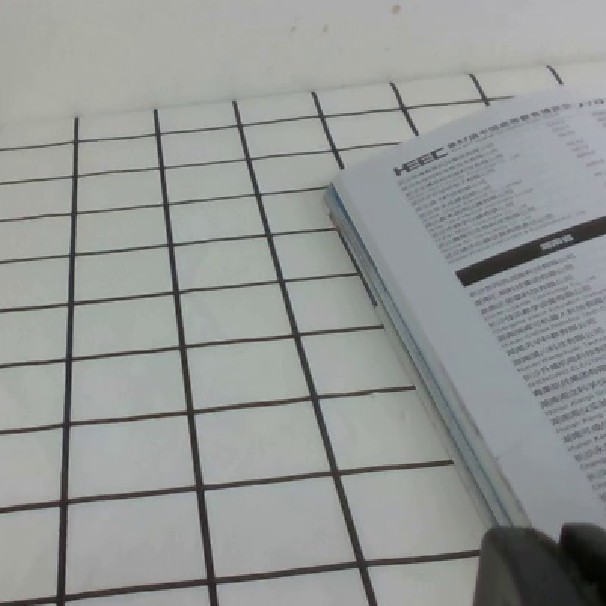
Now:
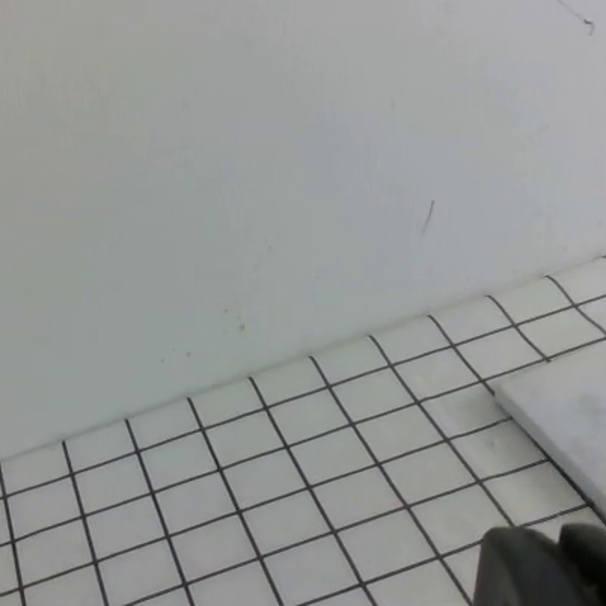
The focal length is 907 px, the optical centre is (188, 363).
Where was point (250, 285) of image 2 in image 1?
out of view
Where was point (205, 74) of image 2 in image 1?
out of view
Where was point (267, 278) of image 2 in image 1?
out of view
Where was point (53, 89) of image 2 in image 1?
out of view
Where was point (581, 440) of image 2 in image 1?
out of view
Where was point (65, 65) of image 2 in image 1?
out of view
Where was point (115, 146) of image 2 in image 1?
out of view
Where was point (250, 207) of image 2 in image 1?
out of view
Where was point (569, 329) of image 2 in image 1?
out of view
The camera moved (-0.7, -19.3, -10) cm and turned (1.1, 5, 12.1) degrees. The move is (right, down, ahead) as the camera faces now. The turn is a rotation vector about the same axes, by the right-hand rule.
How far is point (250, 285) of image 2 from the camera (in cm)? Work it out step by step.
In image 1: out of view, so can't triangulate
Depth by eye ≈ 63.5 cm
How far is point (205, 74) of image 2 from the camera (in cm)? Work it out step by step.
In image 1: out of view, so can't triangulate
Depth by eye ≈ 51.9 cm
